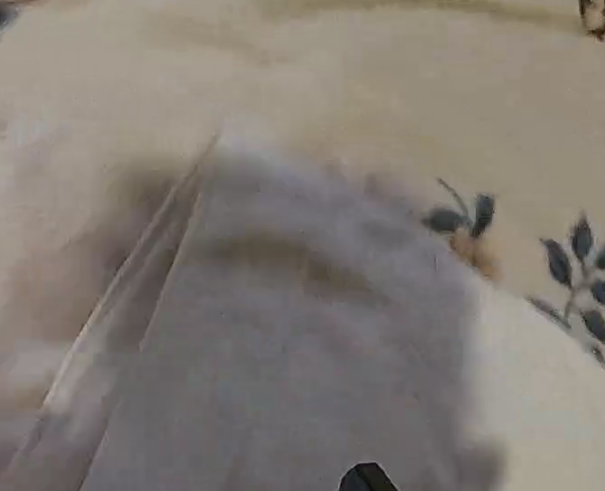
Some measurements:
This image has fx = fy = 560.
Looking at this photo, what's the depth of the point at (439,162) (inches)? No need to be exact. Roughly 9 in from the viewpoint.
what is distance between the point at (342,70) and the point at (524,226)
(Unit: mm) I get 103 mm.
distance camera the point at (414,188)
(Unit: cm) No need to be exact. Around 23 cm.
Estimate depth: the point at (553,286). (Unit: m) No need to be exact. I'd estimate 0.23 m.
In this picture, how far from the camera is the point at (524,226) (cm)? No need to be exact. The point at (524,226) sits about 23 cm away.
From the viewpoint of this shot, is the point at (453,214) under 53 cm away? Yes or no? yes
